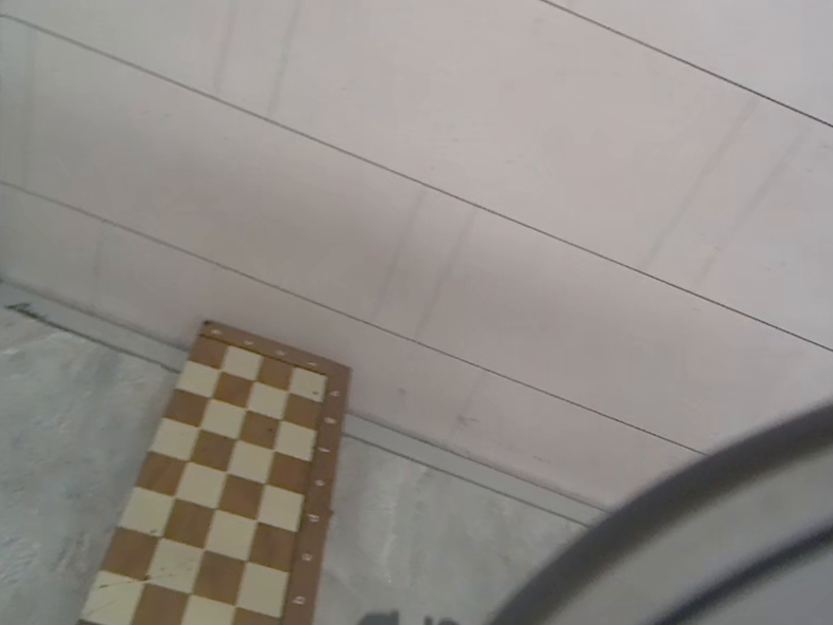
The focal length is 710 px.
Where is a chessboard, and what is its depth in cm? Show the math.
Pixel: (202, 601)
Edge pixels: (126, 501), (323, 549)
Apparent size = √((323 - 126)² + (549 - 501)²) = 203 px
Real size ≈ 12.0 cm
Depth = focal length × real size / apparent size = 710 × 12.0 / 203 = 42.0 cm
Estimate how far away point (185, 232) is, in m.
0.524
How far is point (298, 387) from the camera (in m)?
0.522
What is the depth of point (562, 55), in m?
0.421
